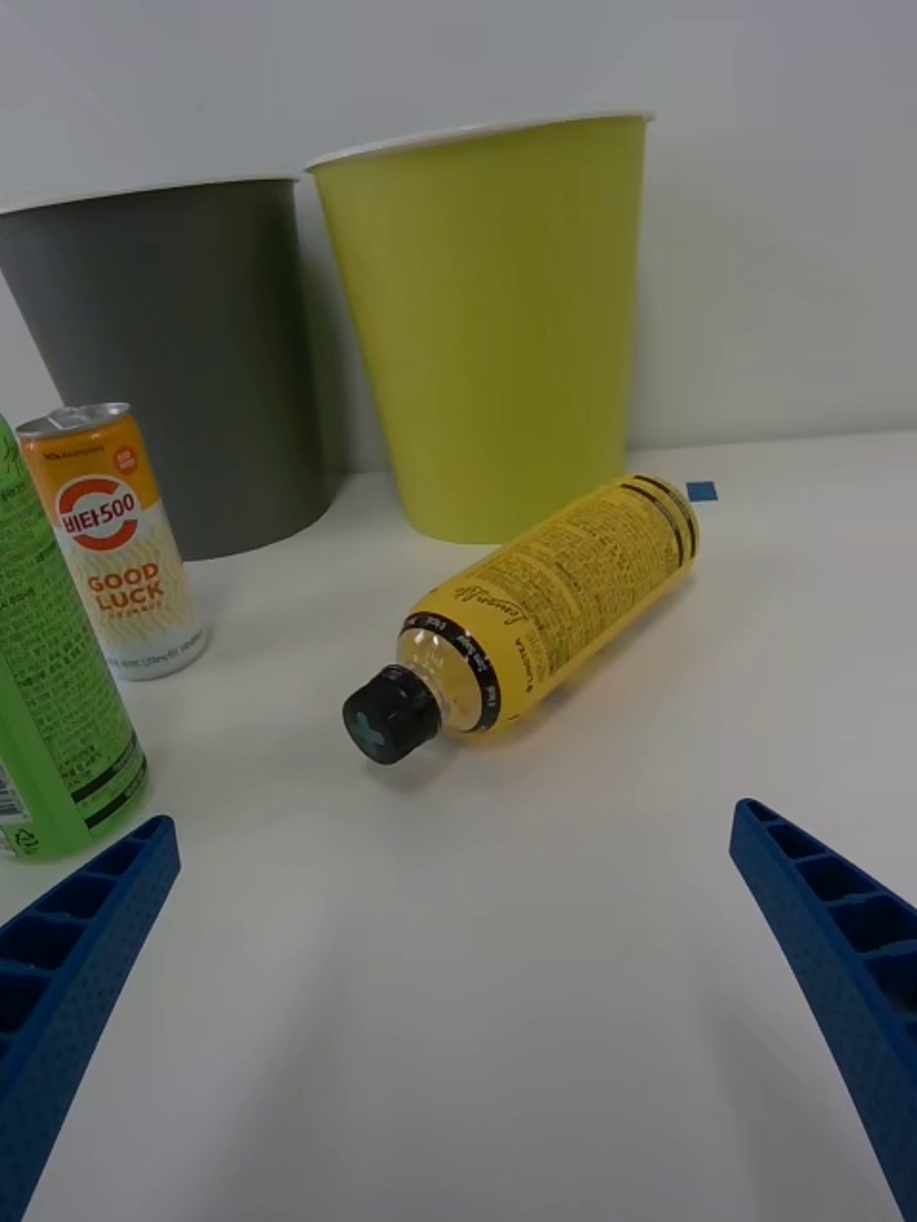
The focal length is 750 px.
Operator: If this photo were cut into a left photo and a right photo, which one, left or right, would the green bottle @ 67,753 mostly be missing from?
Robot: Right.
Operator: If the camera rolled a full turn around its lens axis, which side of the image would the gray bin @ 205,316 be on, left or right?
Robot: Left.
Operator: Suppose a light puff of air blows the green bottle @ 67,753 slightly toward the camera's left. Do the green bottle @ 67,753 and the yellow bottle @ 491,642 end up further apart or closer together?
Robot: Further apart.
